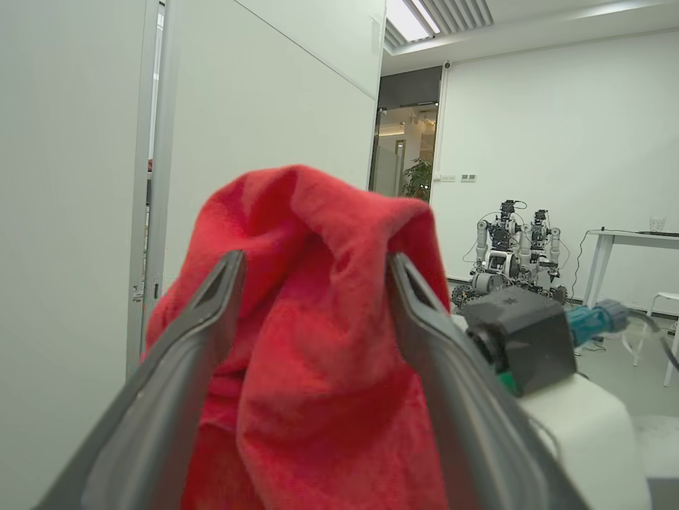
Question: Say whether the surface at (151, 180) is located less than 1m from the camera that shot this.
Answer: yes

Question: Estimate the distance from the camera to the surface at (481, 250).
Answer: 3.01m

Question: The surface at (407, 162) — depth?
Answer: 4.89m

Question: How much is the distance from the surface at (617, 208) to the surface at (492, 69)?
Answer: 1.97m

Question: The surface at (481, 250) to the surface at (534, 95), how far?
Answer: 2.08m

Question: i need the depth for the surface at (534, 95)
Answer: 3.85m

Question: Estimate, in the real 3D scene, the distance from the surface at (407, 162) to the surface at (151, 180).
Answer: 4.51m

